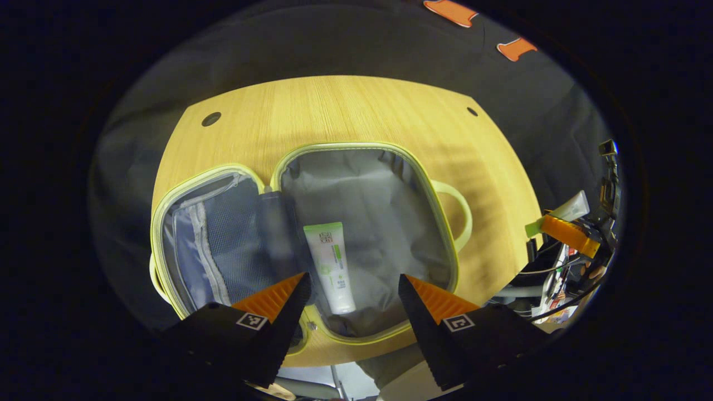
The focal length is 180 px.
> Along the viewing direction, how far away is the suitcase near x=356, y=151?
274 mm.
> the camera and the wooden table near x=334, y=111 less than 200 mm apart? (Y/N)
N.
> Say the depth of the spot at x=501, y=210.
379 mm.
> What's farther from the viewpoint: the spot at x=377, y=292 or the loop handle near x=459, y=214?
The loop handle near x=459, y=214.
